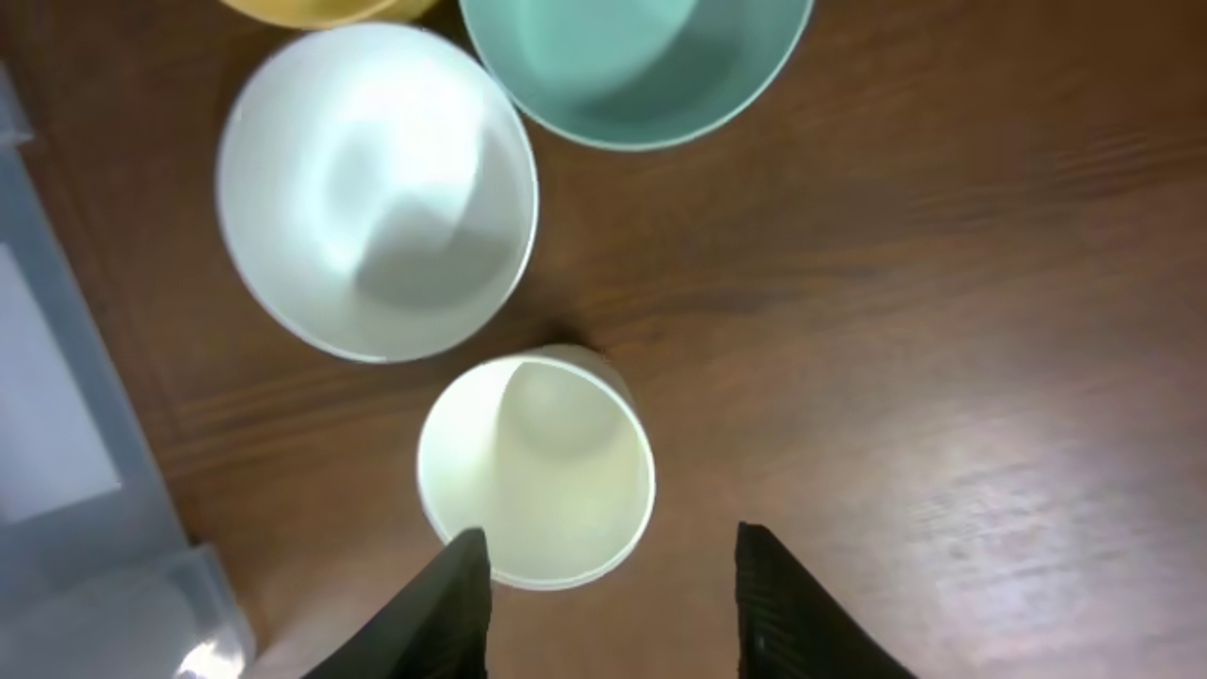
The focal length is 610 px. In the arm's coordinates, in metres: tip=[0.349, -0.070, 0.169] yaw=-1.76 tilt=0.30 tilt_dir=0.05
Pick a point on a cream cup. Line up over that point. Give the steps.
Cream cup: at (538, 474)
Going straight down, the gripper lands at: (628, 360)
Offset right in the picture: about -0.037 m
Offset up in the picture: about -0.047 m
Picture right, in the arm's axes = (cos(yaw), sin(yaw)) = (cos(-1.76), sin(-1.76)) = (-0.188, -0.982)
Picture up, in the arm's axes = (-sin(yaw), cos(yaw)) = (0.982, -0.188)
Move = offset right * picture right + offset up * picture up = -0.037 * (-0.188, -0.982) + (-0.047) * (0.982, -0.188) = (-0.039, 0.045) m
New position = tip + move = (0.349, -0.070) + (-0.039, 0.045) = (0.310, -0.025) m
Distance to move = sqrt((-0.039)^2 + 0.045^2) = 0.060 m
Lined up to begin with (within 0.02 m)? 0.060 >= 0.02, so no
